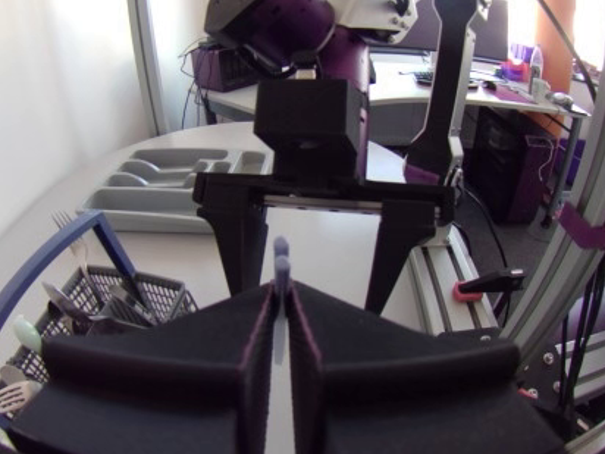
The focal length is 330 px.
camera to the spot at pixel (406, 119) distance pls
About 2239 millimetres from the camera.

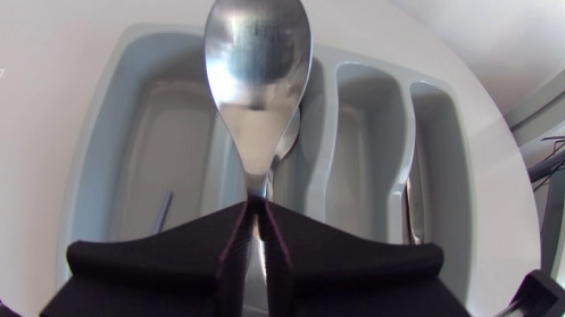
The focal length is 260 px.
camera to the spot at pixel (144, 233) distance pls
About 160 millimetres from the camera.

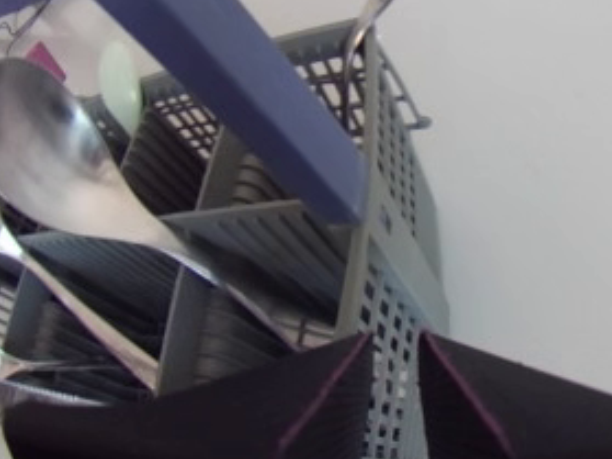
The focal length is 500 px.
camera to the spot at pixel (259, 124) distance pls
About 112 millimetres from the camera.

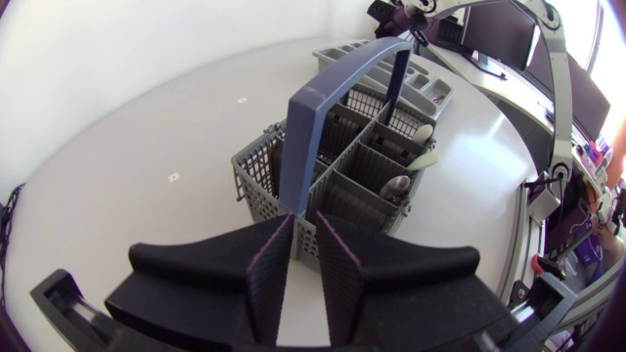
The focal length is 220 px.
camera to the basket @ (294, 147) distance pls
About 119 millimetres from the camera.

